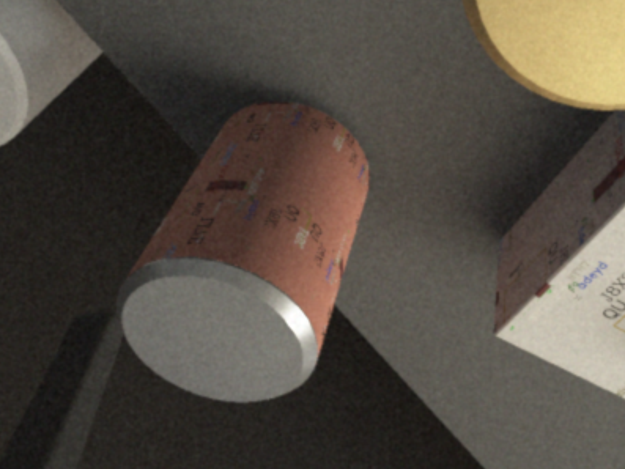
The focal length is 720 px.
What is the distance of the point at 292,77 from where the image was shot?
0.314 meters

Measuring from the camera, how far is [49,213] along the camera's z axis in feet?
2.120

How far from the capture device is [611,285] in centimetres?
26.9

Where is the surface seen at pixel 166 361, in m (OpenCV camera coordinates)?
(-0.053, 0.046, 0.280)

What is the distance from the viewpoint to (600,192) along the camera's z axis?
26.5 centimetres

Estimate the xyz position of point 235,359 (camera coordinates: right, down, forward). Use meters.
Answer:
(-0.027, 0.044, 0.269)

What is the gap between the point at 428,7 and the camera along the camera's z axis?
276 millimetres

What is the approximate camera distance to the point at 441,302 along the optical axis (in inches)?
15.10

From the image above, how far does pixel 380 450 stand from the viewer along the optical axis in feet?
2.953

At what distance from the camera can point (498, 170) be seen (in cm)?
31.9

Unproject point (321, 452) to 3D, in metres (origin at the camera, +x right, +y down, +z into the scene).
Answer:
(0.013, 0.236, 0.817)

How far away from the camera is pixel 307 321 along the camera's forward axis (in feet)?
0.829
